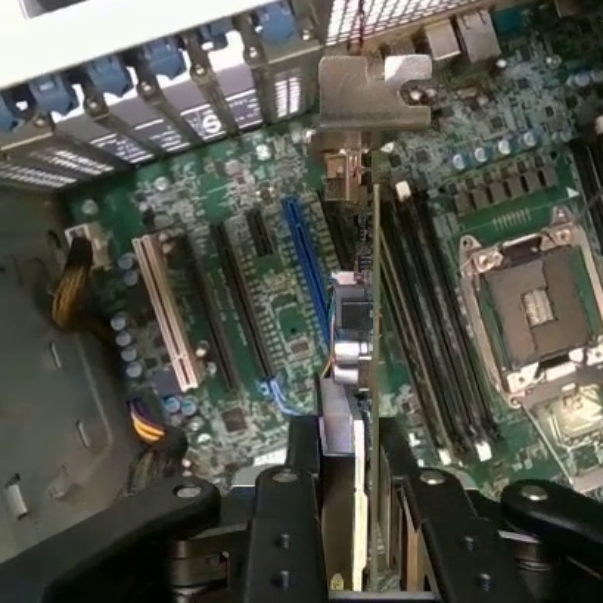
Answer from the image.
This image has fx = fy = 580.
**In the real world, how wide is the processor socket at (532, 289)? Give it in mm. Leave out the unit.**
77

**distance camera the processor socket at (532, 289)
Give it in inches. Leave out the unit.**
12.7

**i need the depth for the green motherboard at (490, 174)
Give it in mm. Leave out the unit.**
321

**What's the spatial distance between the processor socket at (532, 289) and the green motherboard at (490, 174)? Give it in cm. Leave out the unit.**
6.8

